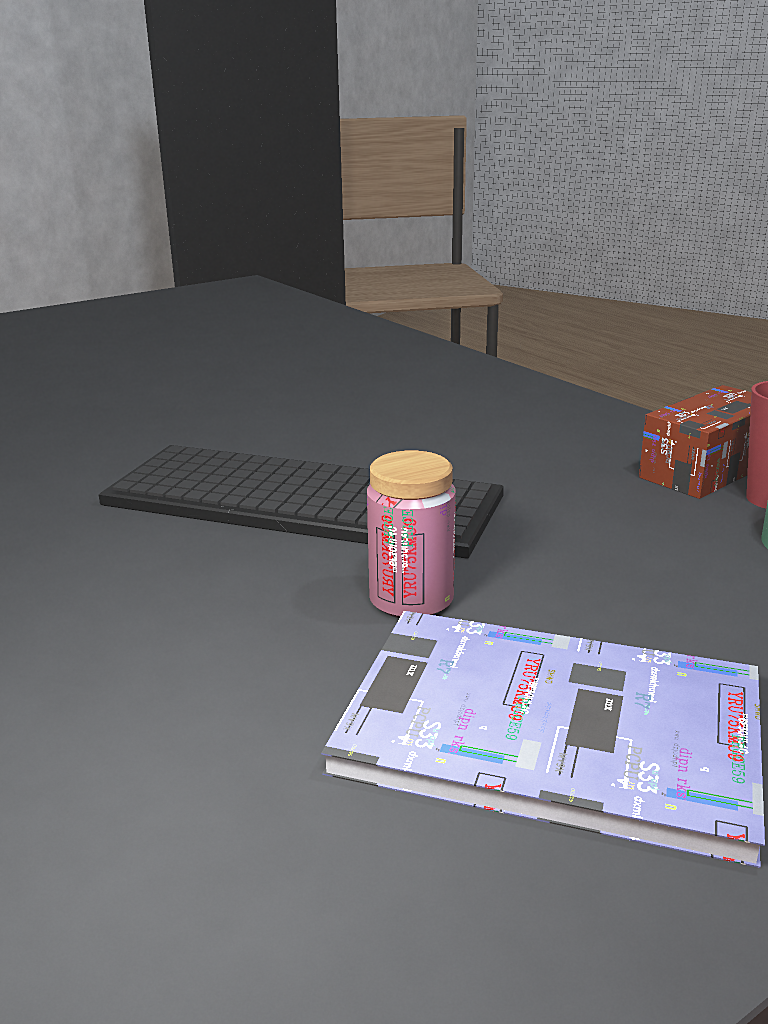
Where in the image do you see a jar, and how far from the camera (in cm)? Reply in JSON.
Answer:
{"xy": [411, 533], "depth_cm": 68.3}

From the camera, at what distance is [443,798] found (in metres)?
0.546

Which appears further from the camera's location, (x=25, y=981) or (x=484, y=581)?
(x=484, y=581)

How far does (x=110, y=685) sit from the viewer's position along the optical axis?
65.1 centimetres

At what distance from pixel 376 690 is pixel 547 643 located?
12.7cm

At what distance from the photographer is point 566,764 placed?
54.8 cm

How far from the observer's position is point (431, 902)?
48.1 cm

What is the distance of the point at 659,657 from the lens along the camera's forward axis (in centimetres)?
64.2

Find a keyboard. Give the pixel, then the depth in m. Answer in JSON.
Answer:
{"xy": [278, 495], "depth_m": 0.885}

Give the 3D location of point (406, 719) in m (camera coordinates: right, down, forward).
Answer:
(0.014, 0.126, 0.587)

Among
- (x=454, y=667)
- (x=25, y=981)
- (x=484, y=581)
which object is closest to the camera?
(x=25, y=981)

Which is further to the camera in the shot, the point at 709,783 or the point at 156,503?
the point at 156,503

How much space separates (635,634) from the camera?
0.697m

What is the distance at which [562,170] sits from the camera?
165.15 inches

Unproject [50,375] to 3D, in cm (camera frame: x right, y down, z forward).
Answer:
(-44.5, -18.2, 128.6)

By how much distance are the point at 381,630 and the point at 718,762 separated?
25.6cm

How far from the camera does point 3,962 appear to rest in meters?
0.453

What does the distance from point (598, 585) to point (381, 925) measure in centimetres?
36.8

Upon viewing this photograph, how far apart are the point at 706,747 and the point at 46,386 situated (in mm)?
972
